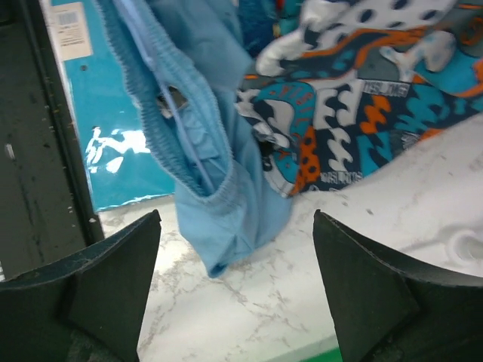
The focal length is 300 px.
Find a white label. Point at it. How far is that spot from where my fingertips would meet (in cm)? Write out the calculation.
Where the fingertips would meet: pixel (236, 223), depth ≈ 14.9 cm
White label: pixel (69, 15), depth ≈ 40.4 cm
Ahead = object depth − fingertip depth = 40.4 − 14.9 = 25.5 cm
Right of the fingertips ≈ -23.4 cm
Down from the fingertips ≈ -25.2 cm
Total distance = √(ahead² + right² + down²) = √(25.5² + (-23.4)² + (-25.2)²) = 42.8 cm
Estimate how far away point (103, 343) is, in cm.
8.9
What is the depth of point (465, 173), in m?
0.465
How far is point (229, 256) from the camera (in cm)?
35.8
